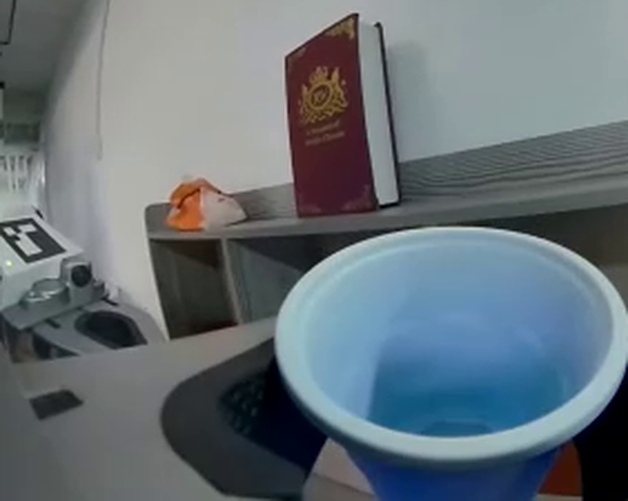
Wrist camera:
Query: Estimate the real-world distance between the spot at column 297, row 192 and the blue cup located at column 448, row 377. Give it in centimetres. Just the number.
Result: 37.1
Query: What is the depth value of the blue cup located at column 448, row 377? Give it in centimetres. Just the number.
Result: 12.2
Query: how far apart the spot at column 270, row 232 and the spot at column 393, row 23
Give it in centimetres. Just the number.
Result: 31.1
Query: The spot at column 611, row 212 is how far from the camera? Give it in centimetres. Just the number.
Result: 24.3
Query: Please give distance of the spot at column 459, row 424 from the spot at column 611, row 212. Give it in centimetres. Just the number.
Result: 27.6
